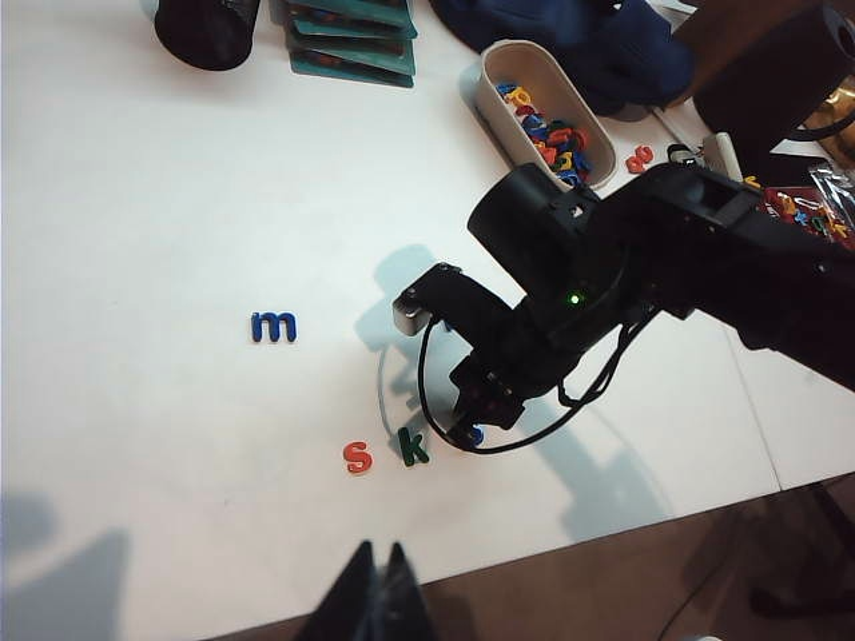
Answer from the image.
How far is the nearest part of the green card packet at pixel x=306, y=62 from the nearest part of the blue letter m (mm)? Around 257 mm
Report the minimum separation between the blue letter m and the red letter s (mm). Around 95 mm
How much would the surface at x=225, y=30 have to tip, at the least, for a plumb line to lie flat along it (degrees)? Around 30 deg
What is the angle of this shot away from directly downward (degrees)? Around 32 deg
